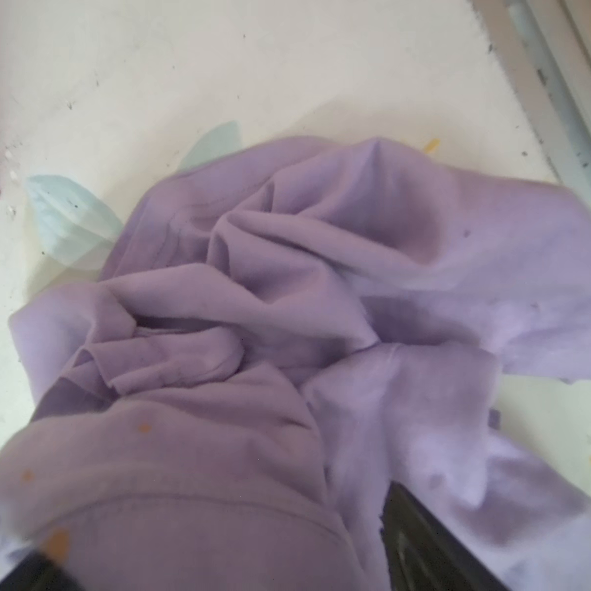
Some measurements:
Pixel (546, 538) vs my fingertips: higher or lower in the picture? lower
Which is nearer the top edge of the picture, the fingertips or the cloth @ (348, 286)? the cloth @ (348, 286)
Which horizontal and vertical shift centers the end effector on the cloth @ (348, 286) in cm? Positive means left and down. -3.6, -4.3
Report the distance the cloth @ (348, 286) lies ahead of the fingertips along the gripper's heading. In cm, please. 4.5
